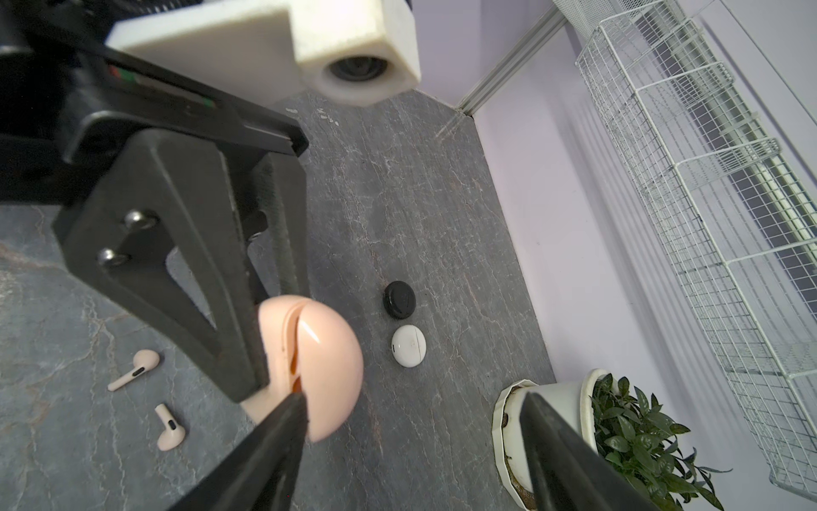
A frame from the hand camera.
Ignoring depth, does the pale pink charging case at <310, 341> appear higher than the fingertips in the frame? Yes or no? Yes.
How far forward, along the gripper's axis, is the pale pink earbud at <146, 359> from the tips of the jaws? Along the tool axis, the pale pink earbud at <146, 359> sits beyond the tool tip by 4 in.
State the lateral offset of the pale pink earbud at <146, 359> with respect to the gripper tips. Lining my fingers up with the pale pink earbud at <146, 359> takes a sideways move of 8 in left.
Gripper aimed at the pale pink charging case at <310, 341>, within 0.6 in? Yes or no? No.
